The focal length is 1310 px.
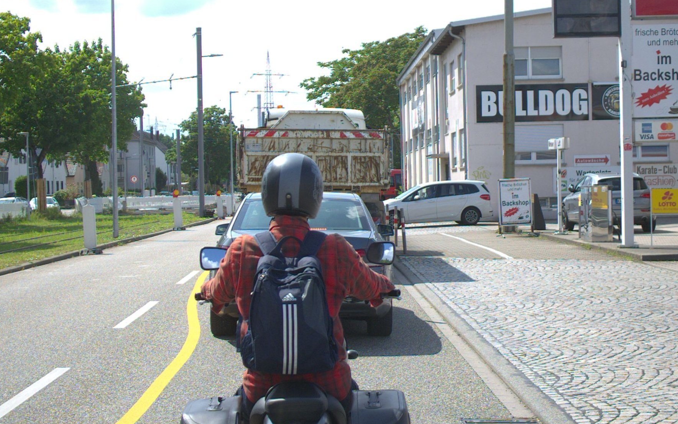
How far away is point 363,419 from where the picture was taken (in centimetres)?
486

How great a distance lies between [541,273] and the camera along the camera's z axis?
70.4ft

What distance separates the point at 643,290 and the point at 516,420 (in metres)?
9.00

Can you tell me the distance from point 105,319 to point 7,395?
557cm

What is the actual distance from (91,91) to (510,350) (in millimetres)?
65895

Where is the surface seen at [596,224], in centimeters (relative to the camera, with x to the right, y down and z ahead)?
(676, 34, 3438)

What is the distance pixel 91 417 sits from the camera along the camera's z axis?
8.87 meters

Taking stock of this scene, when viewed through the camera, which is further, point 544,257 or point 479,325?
point 544,257

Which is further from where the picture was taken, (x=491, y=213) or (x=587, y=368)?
(x=491, y=213)

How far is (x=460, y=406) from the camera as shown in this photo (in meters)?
9.28

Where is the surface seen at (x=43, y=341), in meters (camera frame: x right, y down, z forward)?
(-2.97, 1.29, 13.17)

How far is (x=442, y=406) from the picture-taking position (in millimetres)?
9291

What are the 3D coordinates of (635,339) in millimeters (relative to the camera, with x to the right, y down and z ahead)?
(2793, 1194, 12340)

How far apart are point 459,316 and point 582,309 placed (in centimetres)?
143

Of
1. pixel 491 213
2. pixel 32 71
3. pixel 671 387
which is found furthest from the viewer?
pixel 32 71

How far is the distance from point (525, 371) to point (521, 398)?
1031mm

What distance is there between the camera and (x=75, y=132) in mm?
73517

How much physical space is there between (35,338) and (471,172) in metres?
40.5

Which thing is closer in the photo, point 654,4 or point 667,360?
point 667,360

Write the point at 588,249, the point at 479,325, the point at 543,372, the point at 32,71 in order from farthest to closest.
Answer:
the point at 32,71
the point at 588,249
the point at 479,325
the point at 543,372

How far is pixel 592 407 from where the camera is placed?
8917mm

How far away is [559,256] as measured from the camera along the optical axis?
25.0m

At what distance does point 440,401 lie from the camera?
9.53m
